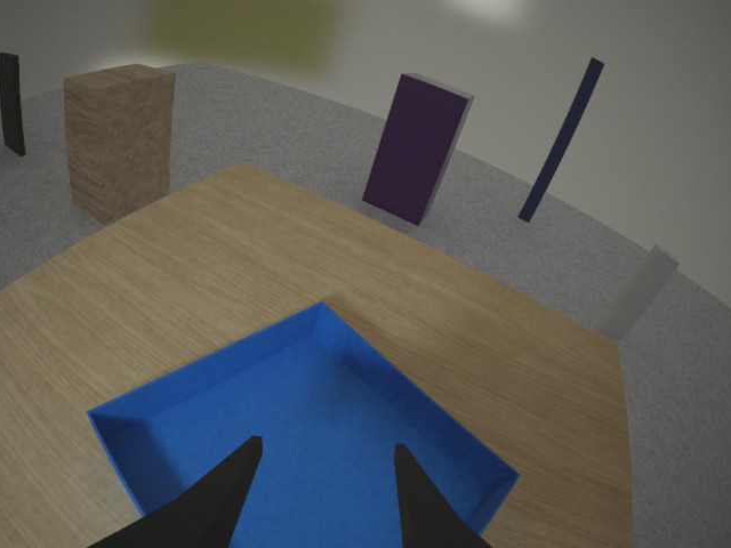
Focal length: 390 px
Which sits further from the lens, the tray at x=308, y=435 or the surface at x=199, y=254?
the surface at x=199, y=254
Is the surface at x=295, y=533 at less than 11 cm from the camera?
no
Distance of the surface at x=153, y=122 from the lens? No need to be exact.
172 cm
